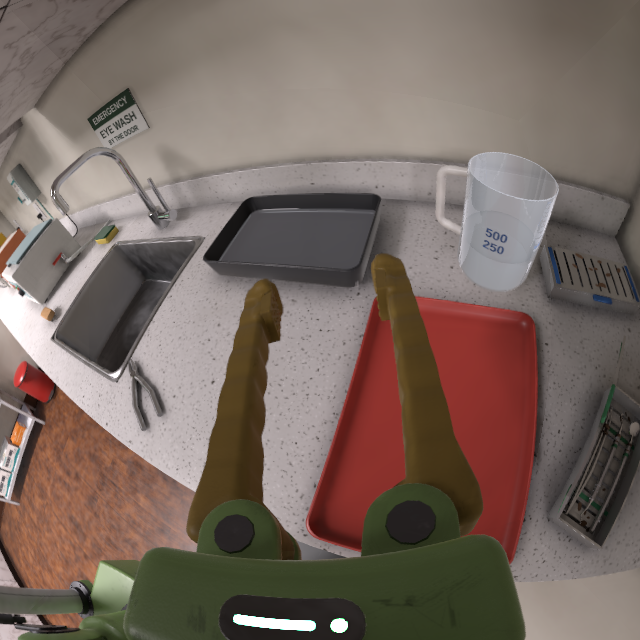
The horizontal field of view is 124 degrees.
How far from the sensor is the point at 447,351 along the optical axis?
35.6 centimetres

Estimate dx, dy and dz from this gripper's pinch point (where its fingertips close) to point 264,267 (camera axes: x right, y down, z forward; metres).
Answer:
(-0.093, -0.065, 0.292)

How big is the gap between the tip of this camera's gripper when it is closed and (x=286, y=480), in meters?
0.26

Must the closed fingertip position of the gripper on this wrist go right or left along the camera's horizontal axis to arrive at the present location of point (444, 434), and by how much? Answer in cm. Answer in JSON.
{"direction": "right", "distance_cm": 2.5}

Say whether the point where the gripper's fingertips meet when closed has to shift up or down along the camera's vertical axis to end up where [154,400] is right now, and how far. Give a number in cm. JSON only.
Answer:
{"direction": "down", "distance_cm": 14.8}

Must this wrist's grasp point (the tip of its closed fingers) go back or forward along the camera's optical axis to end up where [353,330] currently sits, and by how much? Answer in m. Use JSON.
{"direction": "forward", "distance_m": 0.239}

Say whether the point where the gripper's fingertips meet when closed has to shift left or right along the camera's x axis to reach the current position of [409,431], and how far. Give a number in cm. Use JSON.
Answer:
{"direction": "right", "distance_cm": 1.8}

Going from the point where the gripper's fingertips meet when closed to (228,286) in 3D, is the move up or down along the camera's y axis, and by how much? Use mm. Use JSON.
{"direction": "up", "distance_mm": 42}

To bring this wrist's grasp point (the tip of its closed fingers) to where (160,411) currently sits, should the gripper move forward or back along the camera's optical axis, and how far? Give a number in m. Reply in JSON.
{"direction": "forward", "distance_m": 0.225}

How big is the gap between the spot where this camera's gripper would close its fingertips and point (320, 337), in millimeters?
249

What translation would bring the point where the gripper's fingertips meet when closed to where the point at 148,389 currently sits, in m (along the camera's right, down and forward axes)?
(-0.287, 0.134, 0.249)

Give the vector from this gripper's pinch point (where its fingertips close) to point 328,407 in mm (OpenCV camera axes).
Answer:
(7, 129, 185)

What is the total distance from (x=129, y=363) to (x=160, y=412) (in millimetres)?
144

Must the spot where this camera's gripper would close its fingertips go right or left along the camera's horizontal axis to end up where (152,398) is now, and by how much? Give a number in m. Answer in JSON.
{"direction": "left", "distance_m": 0.273}

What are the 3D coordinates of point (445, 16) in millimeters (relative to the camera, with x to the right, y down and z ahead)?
(183, -442, 235)

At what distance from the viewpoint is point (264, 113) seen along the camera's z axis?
18.85 inches

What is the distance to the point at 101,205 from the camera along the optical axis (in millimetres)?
861

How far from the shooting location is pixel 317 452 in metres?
0.33
